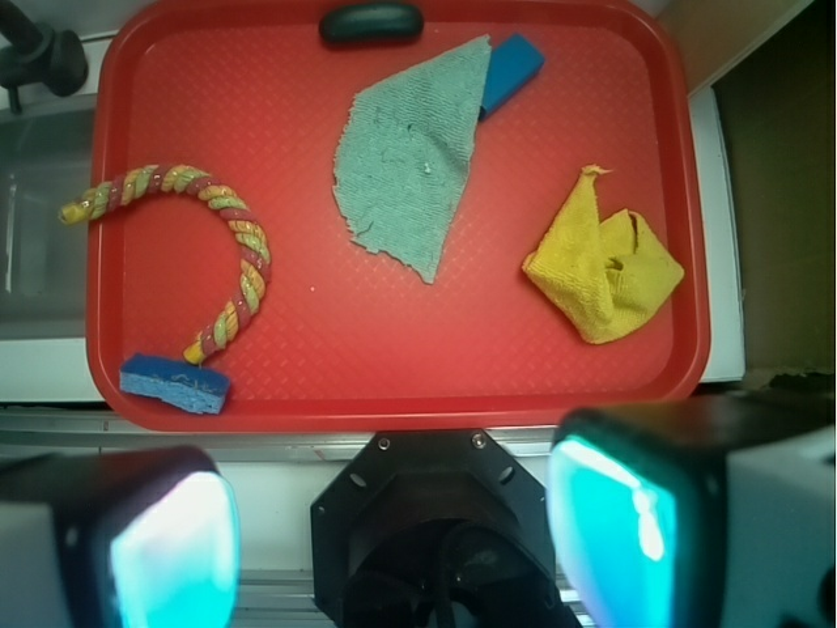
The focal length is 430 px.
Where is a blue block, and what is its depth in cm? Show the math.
Pixel: (513, 68)
Edge pixels: (489, 64), (517, 92)
Span in the image = √((517 - 489)² + (92 - 64)²) = 40 px
Actual span ≈ 2.7 cm
Distance from the camera = focal length · actual span / span in the image = 430 · 2.7 / 40 = 29.0 cm
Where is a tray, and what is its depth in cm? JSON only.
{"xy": [328, 329], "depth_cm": 28.0}
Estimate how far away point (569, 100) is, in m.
0.29
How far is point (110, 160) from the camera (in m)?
0.27
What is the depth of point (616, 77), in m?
0.29
